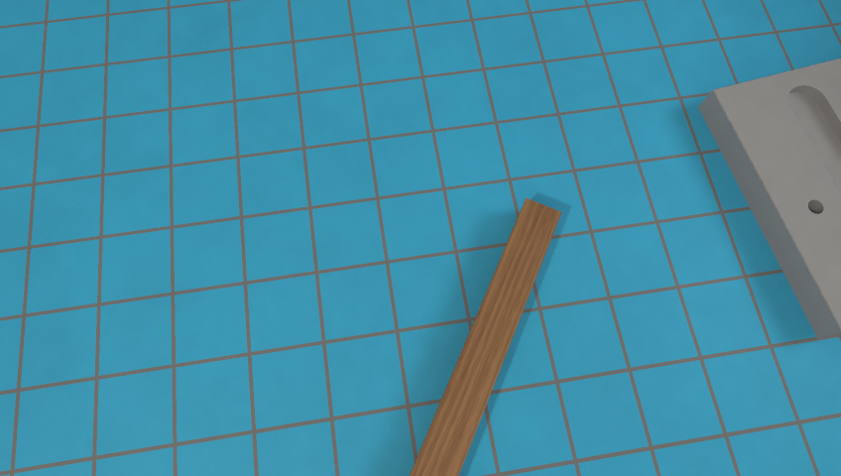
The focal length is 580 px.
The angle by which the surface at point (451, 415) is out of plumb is 90 deg.
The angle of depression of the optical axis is 70 deg.
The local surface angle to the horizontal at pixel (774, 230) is 90 deg.
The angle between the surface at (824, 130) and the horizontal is 0 deg.
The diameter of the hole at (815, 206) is 0.4 inches.
